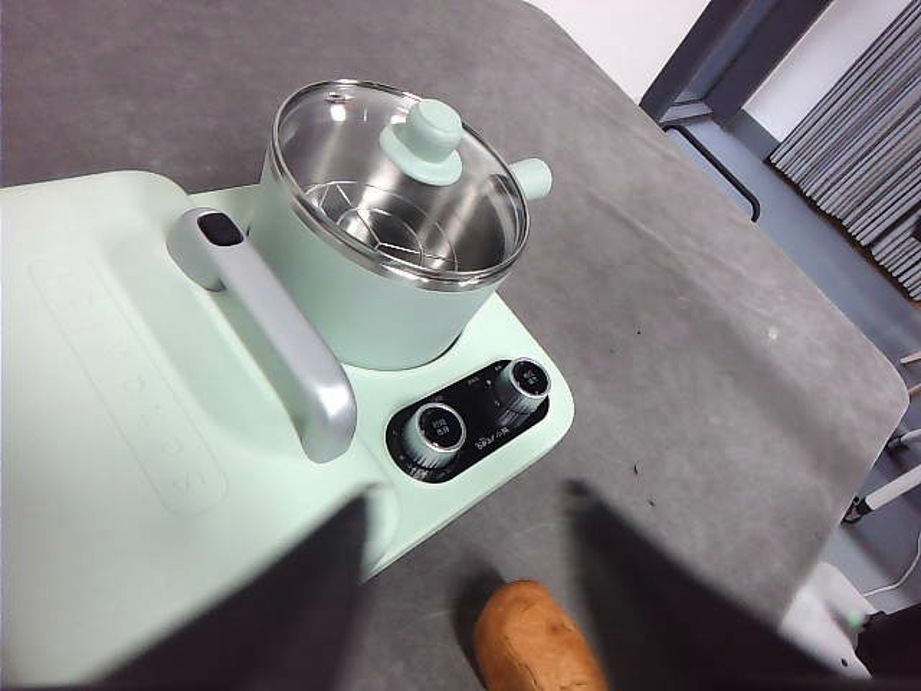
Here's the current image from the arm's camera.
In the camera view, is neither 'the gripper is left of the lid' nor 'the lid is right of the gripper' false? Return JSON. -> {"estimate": "no"}
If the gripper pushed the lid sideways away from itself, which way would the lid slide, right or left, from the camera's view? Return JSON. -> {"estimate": "left"}
